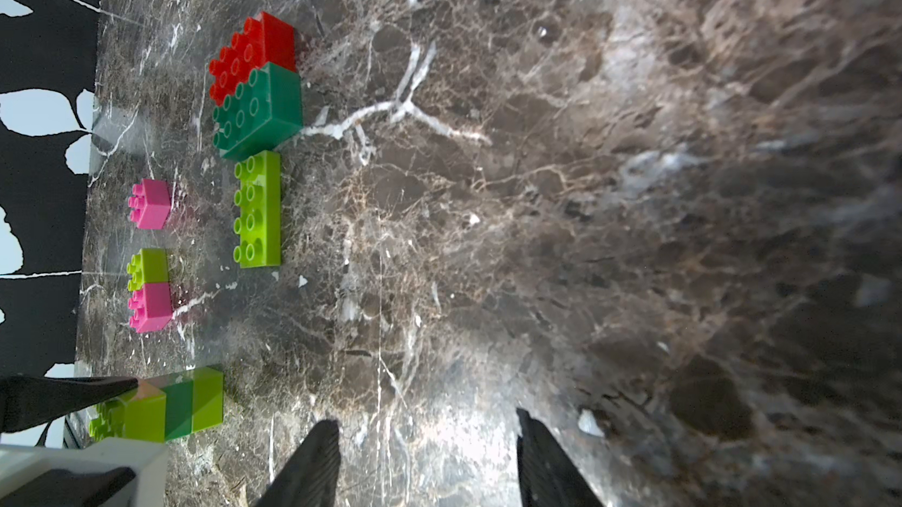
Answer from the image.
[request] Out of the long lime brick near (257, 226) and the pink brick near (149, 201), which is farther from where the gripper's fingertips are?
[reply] the pink brick
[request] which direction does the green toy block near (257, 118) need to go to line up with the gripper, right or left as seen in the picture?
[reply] right
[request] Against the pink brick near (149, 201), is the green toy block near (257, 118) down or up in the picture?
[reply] up
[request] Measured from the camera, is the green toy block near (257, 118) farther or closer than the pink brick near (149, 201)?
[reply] closer
